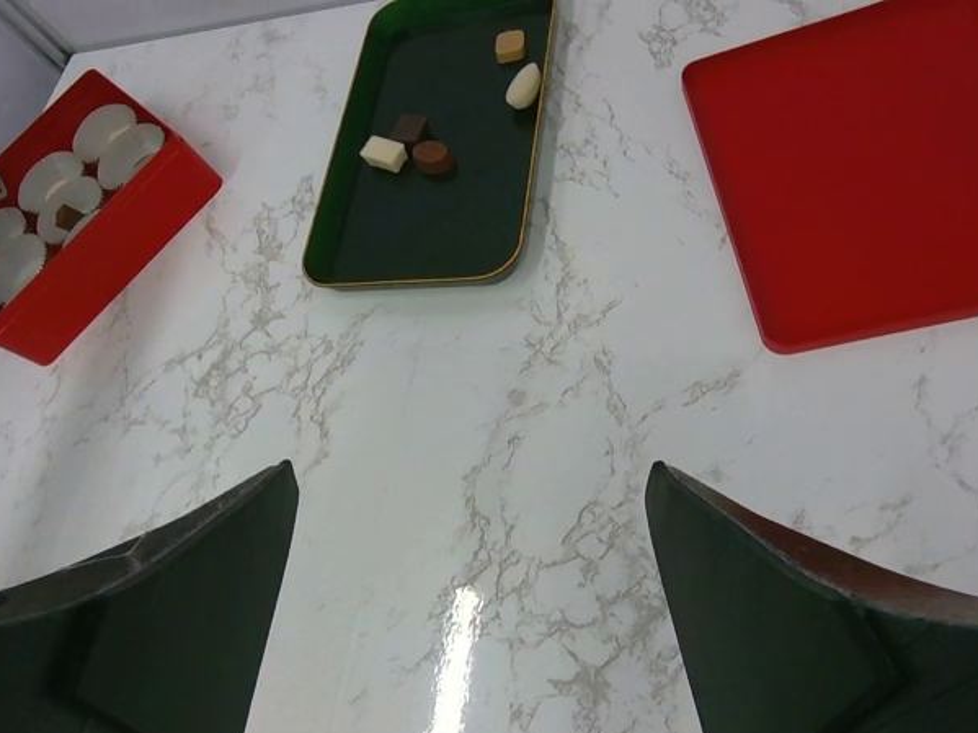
> Does the flat red lid seen at (x=871, y=165) fall outside a 70 cm radius around the gripper's fingertips?
No
> Using the flat red lid seen at (x=871, y=165) as the anchor, say whether the chocolate seen at (x=433, y=157) is right or left of it in the image.
Left
> Should a helper move the green tray seen at (x=428, y=227) left or right, as seen here, to put it in line with the gripper?
Right
